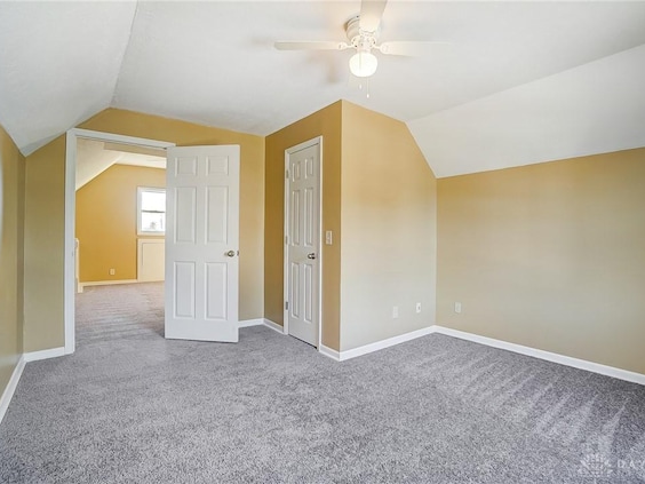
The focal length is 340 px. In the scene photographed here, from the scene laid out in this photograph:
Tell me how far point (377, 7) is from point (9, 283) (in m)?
2.97

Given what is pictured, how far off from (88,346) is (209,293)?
1242 millimetres

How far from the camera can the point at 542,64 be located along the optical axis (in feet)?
7.71

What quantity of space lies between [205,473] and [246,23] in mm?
2421

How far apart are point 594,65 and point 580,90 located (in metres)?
0.23

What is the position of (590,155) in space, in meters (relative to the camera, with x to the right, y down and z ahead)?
(2.34, -0.76, 2.83)

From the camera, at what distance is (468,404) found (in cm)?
224

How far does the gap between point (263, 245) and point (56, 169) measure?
2.17 metres

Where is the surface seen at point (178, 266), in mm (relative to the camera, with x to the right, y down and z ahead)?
(-1551, 261, 3769)

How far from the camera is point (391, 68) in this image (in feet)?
8.24

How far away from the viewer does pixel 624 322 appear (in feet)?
8.72

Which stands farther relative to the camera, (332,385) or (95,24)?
(332,385)

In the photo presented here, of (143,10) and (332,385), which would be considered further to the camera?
(332,385)

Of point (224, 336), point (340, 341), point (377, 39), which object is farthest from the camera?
point (224, 336)

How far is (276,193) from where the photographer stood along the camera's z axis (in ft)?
13.6

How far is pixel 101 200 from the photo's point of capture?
7610mm

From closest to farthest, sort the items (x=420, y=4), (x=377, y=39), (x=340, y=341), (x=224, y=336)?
(x=420, y=4) < (x=377, y=39) < (x=340, y=341) < (x=224, y=336)

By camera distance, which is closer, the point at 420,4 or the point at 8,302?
the point at 420,4

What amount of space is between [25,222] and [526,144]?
458 cm

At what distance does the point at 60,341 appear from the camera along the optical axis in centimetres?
325

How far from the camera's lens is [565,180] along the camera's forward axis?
3.01 meters

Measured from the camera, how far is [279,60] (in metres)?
2.43

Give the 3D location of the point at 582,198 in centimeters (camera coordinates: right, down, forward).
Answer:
(231, -39, 289)
